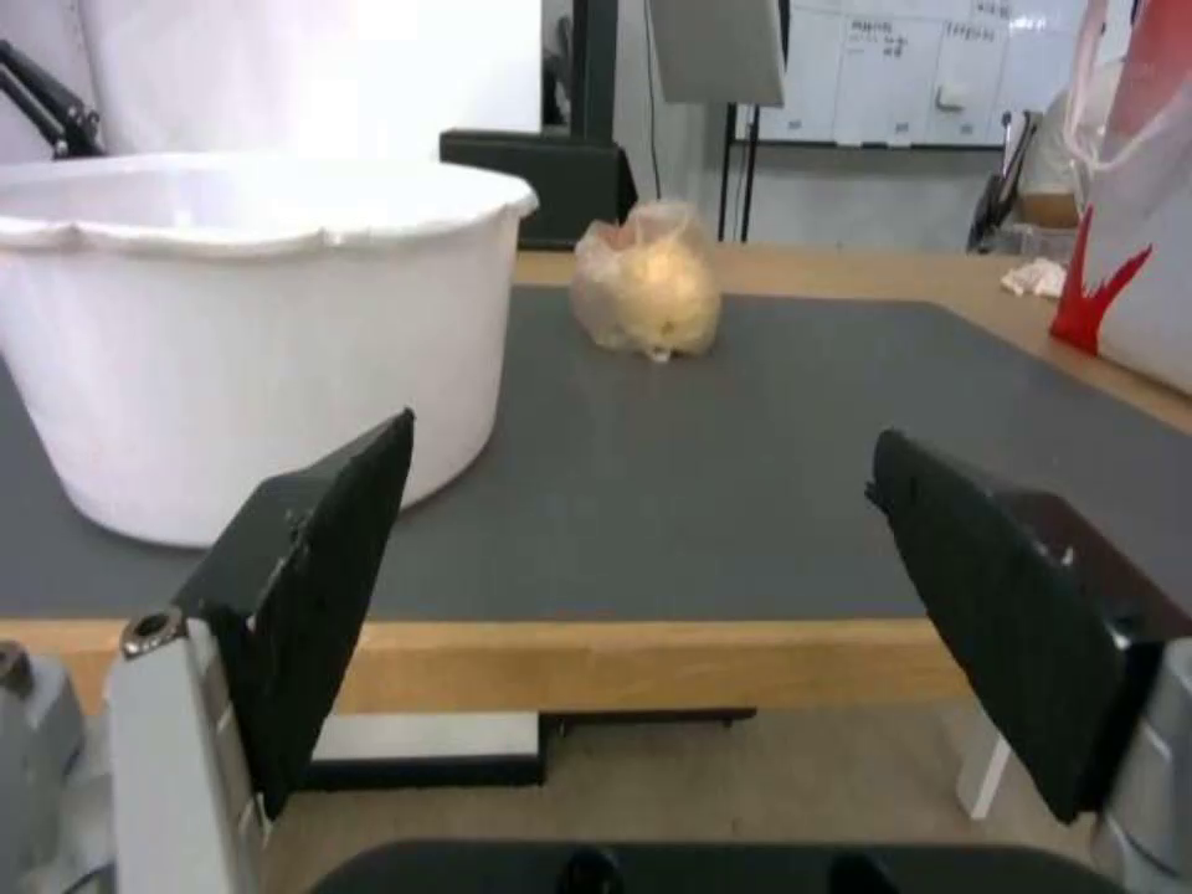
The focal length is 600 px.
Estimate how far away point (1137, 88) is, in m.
0.387
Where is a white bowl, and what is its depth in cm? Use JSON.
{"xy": [217, 314], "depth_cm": 18.0}
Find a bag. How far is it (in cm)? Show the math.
Pixel: (643, 283)
Edge pixels: (571, 297), (711, 271)
Size in the image = sqrt((711 - 571)^2 + (297 - 271)^2) = 142 px
Real size: about 9.4 cm
Depth = focal length * real size / size in the image = 600 * 9.4 / 142 = 39.7 cm
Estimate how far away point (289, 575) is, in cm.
8.5
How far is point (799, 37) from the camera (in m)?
2.690
